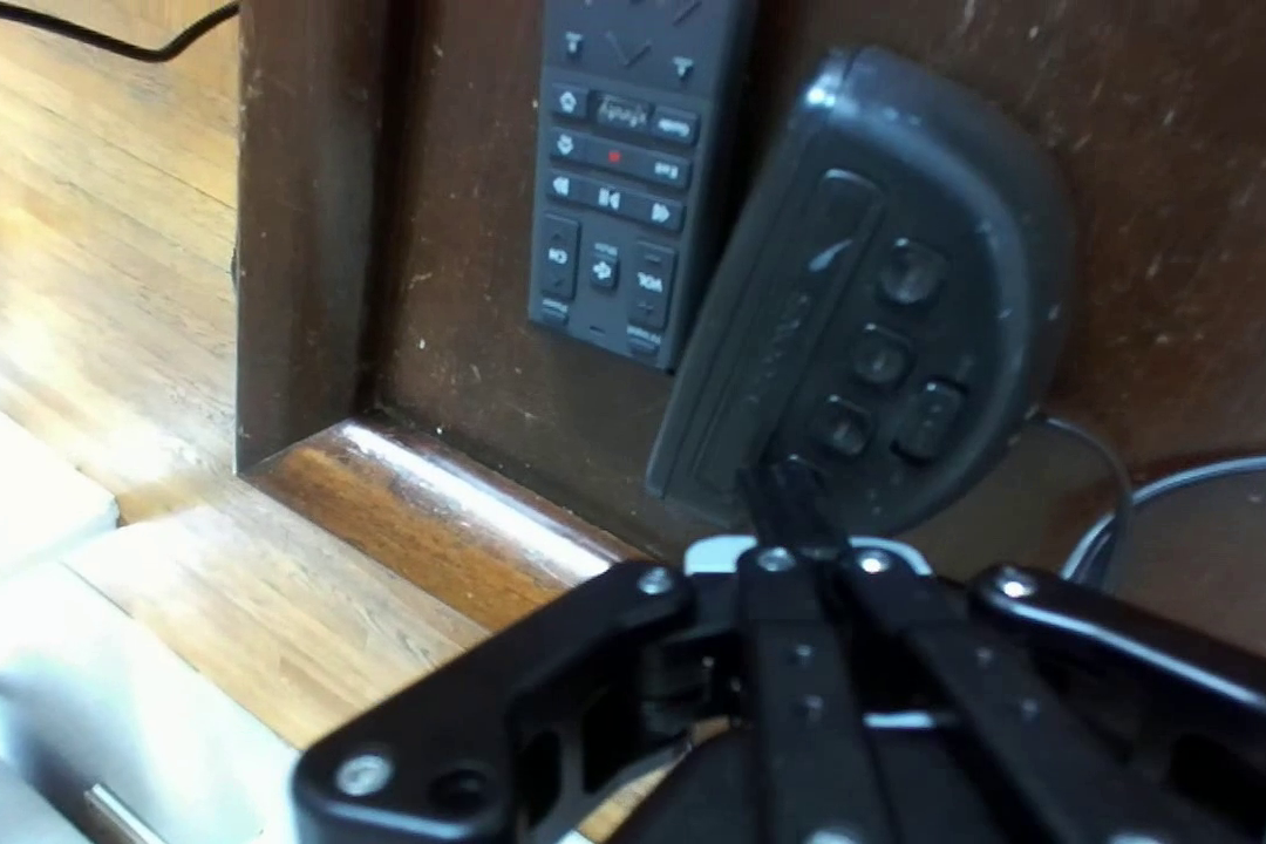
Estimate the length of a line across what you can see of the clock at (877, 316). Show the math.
Actual span ≈ 6.3 cm
Edge pixels: (724, 253), (1047, 386)
Apparent span = √((1047 − 724)² + (386 − 253)²) = 349 px
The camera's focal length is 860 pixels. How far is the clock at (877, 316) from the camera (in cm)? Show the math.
Distance = focal length × actual span ÷ apparent span = 860 × 6.3 ÷ 349 = 15.5 cm
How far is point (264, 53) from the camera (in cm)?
21.3
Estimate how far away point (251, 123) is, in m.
0.221
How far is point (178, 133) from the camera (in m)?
0.311
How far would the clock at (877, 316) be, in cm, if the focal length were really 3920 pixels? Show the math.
Distance = focal length × actual span ÷ apparent span = 3920 × 6.3 ÷ 349 = 70.8 cm
